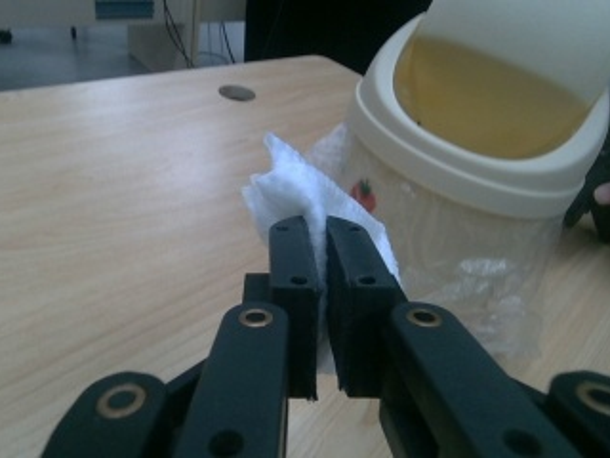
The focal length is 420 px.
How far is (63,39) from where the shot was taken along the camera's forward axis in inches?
81.78

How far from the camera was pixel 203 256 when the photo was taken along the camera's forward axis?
0.312m

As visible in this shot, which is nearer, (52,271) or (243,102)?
(52,271)

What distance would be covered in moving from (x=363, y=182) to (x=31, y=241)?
23.6 centimetres

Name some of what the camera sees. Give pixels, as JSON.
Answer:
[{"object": "tissue", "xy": [300, 191]}, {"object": "clear plastic bag", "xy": [475, 258]}]

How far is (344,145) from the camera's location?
24.0cm

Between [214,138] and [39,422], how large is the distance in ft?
1.046

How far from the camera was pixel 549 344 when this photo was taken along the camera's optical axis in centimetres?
32.9

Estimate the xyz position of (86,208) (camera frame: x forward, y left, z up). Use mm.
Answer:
(320, 176, 16)

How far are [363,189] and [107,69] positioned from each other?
2082mm

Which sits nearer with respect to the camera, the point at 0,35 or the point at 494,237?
the point at 494,237

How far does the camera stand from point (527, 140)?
0.233m

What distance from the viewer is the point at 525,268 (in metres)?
0.241

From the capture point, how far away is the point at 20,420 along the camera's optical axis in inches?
7.76

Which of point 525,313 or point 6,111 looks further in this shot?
point 6,111

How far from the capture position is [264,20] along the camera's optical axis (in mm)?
1520

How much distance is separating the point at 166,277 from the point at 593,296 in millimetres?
369

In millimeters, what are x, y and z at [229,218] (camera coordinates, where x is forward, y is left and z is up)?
(352, 65, 9)
